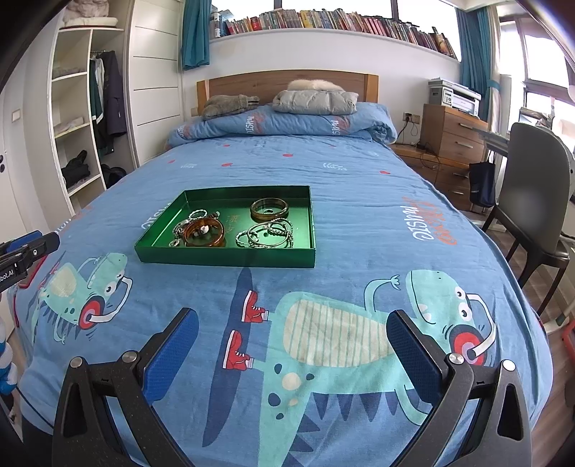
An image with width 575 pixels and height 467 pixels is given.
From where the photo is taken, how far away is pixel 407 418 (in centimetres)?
14.5

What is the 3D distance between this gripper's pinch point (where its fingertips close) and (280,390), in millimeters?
121

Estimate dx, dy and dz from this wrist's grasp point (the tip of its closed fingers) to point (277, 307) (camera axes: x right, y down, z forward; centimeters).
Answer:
(-1.9, 3.9, 13.5)

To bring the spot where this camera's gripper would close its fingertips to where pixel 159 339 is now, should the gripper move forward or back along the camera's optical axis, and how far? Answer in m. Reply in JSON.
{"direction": "back", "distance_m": 0.060}

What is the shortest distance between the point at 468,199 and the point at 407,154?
759 mm

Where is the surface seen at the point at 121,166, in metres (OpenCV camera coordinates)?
(-1.377, -0.631, 1.307)

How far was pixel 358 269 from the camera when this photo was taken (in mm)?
313

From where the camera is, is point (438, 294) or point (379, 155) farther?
point (379, 155)

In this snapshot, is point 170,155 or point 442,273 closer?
point 442,273

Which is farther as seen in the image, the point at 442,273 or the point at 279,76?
the point at 279,76

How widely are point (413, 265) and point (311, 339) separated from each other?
202 mm

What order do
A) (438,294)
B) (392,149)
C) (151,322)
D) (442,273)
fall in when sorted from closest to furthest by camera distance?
(151,322) < (438,294) < (442,273) < (392,149)

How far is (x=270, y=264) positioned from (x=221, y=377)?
0.171m

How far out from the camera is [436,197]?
21.82 inches

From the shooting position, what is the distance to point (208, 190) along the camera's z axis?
480 millimetres

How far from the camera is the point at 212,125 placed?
1288mm

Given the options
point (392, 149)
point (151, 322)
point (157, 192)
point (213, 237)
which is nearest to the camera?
point (151, 322)

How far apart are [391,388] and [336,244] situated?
24.0 centimetres

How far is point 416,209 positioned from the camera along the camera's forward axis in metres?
0.471

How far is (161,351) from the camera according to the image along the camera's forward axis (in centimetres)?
6.3

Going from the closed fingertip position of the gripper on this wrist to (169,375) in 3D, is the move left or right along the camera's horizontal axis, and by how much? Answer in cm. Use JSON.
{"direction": "left", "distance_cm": 4.9}

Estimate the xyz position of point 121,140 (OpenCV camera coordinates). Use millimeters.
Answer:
(-1318, -802, 1179)

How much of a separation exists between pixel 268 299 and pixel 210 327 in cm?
8.2

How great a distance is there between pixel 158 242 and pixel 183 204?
14.3cm

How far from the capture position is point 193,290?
0.928 feet

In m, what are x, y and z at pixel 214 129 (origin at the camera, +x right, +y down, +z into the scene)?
(-0.533, -0.791, 1.300)

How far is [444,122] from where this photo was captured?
3.887 feet
